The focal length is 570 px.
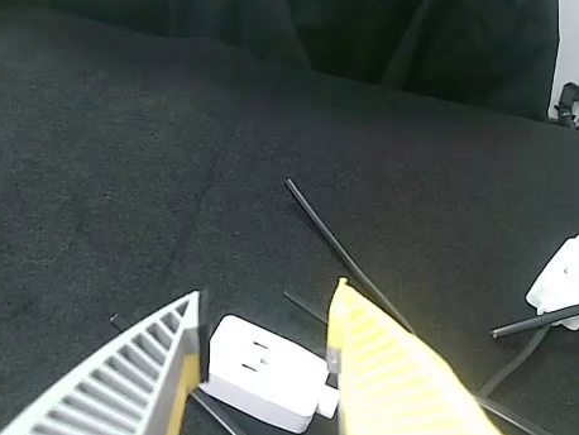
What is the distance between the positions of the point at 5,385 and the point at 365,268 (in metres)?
0.18

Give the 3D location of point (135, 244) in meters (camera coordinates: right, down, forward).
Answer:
(-0.078, 0.014, 0.286)

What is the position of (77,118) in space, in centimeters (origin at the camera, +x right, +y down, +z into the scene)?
(-13.2, -6.2, 34.7)

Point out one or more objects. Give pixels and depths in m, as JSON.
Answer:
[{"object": "white outlet socket", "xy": [263, 374], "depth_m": 0.228}]

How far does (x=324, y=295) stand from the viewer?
28.7cm

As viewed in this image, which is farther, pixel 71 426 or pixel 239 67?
pixel 239 67

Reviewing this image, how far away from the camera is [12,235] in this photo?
0.900 ft

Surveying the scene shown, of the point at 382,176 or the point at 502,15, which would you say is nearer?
the point at 382,176

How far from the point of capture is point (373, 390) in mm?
101

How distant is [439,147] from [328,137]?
0.08 m

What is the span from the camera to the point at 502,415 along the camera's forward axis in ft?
0.85

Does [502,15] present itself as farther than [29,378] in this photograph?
Yes

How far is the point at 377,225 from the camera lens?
331 mm

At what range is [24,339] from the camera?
0.24 meters

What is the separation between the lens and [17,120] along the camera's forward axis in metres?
0.33

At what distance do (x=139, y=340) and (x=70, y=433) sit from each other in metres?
0.03

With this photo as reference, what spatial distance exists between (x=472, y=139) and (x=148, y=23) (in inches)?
10.50

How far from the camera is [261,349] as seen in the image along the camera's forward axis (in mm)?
235
